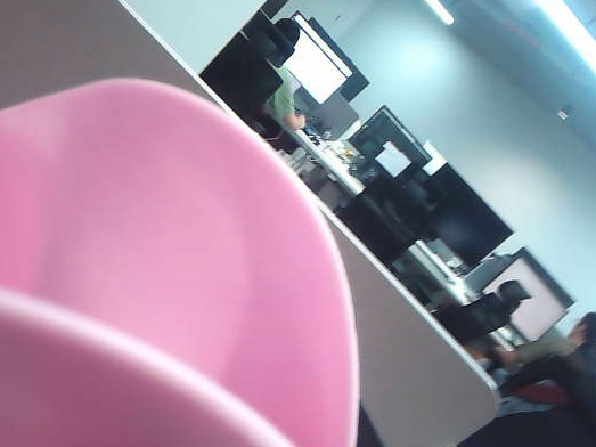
[INFO] the spot at pixel (483,56) observed depth (feet): 15.6
[INFO] nearest to cam (the spot at pixel (340,0)|the spot at pixel (490,303)): spot at pixel (490,303)
[INFO] Distance (the spot at pixel (490,303), the spot at pixel (422,113)) (feet): 7.0
[INFO] farther item, the spot at pixel (243,6) vs the spot at pixel (552,66): spot at pixel (552,66)
[INFO] distance the spot at pixel (340,0) to the spot at pixel (552,66) (feet): 6.9
[INFO] the spot at pixel (422,113) camera distance (feet): 16.0
[INFO] estimated depth of the spot at pixel (418,102) (feet): 16.1
